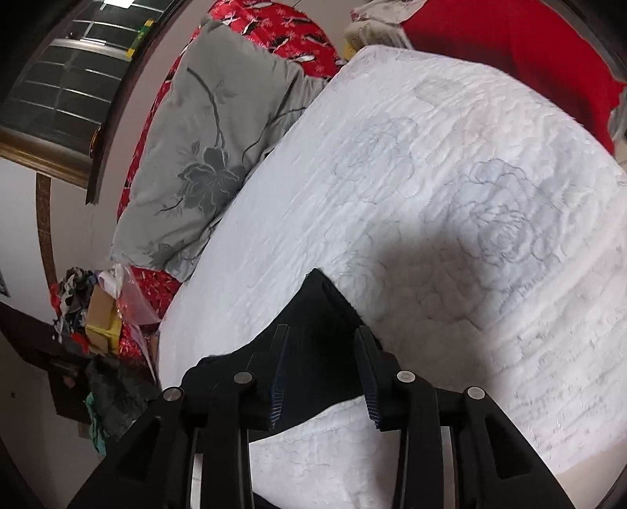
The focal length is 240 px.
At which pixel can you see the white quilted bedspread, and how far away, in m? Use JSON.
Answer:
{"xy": [450, 204], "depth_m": 0.145}

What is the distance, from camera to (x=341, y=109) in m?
0.273

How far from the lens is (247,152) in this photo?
1.364ft

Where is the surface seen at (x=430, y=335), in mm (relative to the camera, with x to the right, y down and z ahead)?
(69, 41, 136)

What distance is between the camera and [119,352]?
863mm

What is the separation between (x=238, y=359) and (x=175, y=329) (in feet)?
1.517

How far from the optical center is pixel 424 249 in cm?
15.4

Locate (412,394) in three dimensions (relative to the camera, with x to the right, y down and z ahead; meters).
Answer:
(0.031, 0.041, 0.068)

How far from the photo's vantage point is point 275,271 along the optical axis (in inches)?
11.01

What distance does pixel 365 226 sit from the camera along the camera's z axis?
19.7cm

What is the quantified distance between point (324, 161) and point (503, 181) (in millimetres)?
200

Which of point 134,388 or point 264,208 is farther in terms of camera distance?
point 134,388

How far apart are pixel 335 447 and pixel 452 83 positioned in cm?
34.9

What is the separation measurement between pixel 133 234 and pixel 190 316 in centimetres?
24.7

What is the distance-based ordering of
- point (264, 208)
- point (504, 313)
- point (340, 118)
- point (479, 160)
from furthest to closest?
point (264, 208)
point (340, 118)
point (479, 160)
point (504, 313)

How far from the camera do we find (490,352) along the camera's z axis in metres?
0.105

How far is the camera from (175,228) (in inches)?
19.05

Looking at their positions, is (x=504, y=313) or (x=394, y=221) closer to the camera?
(x=504, y=313)

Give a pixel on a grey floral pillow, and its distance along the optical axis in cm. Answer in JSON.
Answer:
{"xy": [207, 156], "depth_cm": 38.7}
